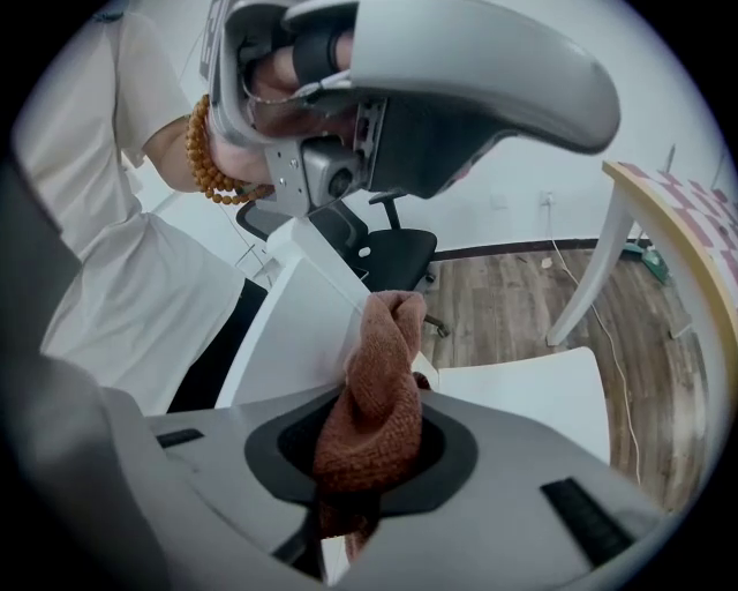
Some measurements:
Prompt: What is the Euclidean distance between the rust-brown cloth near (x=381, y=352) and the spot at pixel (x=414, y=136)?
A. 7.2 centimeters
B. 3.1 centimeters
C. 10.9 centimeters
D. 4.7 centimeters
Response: C

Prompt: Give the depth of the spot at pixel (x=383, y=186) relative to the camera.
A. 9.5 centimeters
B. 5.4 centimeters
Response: A

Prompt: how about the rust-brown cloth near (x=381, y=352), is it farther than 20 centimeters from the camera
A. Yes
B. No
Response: B

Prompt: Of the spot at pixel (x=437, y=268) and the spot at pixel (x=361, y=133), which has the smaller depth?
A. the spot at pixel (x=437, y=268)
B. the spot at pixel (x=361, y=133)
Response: B

